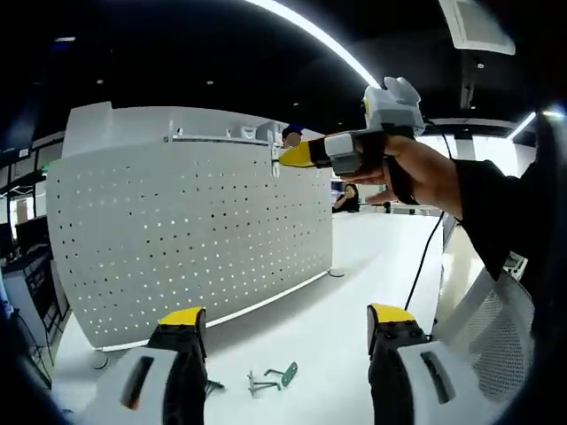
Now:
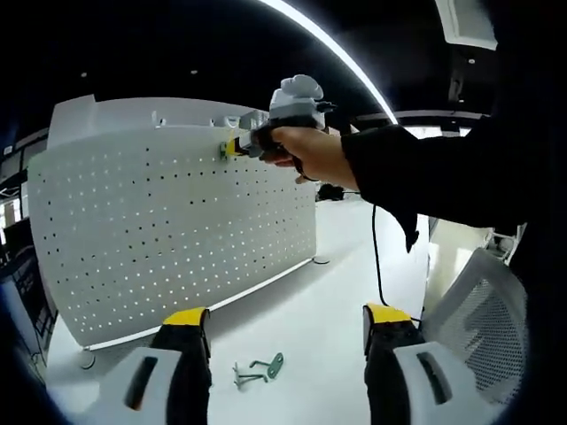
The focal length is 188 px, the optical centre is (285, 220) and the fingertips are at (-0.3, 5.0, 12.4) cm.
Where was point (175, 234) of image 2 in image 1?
[196, 246]
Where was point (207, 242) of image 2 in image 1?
[227, 254]
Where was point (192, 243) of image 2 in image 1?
[212, 254]
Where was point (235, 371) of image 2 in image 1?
[250, 378]
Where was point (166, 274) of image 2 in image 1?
[185, 284]
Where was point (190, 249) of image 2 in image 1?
[210, 260]
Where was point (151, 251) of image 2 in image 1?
[170, 262]
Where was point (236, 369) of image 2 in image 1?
[250, 377]
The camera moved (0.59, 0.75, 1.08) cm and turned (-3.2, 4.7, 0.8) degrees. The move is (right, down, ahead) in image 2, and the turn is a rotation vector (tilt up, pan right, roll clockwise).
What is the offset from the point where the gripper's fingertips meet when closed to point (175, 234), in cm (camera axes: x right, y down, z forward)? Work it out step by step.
Match in image 1: (196, 246)
Lens distortion: too large to triangulate
Depth ≈ 29.2 cm
Right of the camera ≈ -19.3 cm
Down from the camera ≈ 2.4 cm
Offset = (right, down, depth) − fingertips = (-19.3, 2.4, 29.2) − (-0.3, 5.0, 12.4) = (-19.0, -2.6, 16.8) cm
Is that point where the fingertips would close? no
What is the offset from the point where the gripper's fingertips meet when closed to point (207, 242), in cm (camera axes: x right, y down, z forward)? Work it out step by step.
Match in image 1: (227, 254)
Lens distortion: small
Corrected for the turn = (227, 254) rotated by (3.2, -4.7, -0.8) degrees = (211, 245)
Shift in x = 211 − 207 = 4 px, too small to triangulate
Depth ≈ 34.0 cm
Right of the camera ≈ -14.9 cm
Down from the camera ≈ 4.2 cm
Offset = (right, down, depth) − fingertips = (-14.9, 4.2, 34.0) − (-0.3, 5.0, 12.4) = (-14.6, -0.8, 21.6) cm
Is that point where the fingertips would close? no
